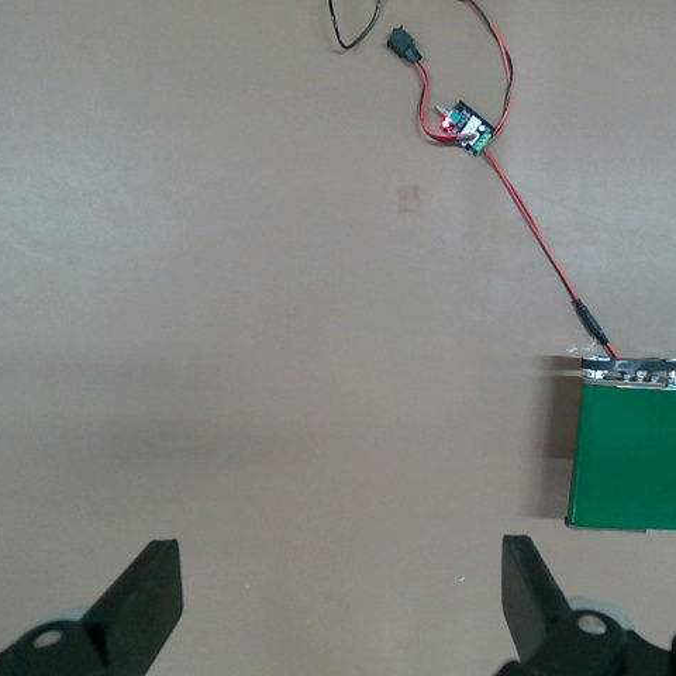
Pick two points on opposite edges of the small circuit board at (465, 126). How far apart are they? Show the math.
Real span: about 5.6 cm
Edges: (445, 108), (485, 144)
Apparent span = sqrt((485 - 445)^2 + (144 - 108)^2) = 54 px
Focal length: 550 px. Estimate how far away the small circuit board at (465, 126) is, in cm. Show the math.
Distance from the camera = focal length * real span / apparent span = 550 * 5.6 / 54 = 57.0 cm
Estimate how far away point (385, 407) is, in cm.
60.8
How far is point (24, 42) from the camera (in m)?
0.549
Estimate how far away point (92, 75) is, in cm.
55.5
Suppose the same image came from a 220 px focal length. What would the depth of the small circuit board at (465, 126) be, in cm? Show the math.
Distance from the camera = focal length * real span / apparent span = 220 * 5.6 / 54 = 22.8 cm
